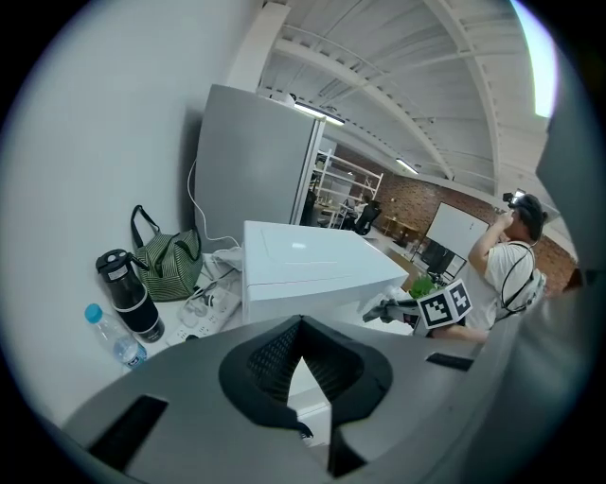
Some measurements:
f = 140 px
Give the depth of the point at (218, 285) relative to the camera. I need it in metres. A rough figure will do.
0.44 meters.

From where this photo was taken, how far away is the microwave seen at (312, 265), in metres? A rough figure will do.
0.29 meters.

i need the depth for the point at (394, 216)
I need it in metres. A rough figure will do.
4.08 meters.

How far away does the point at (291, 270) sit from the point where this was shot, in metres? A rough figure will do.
0.25 meters.

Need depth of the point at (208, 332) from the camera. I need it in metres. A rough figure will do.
0.29 meters.

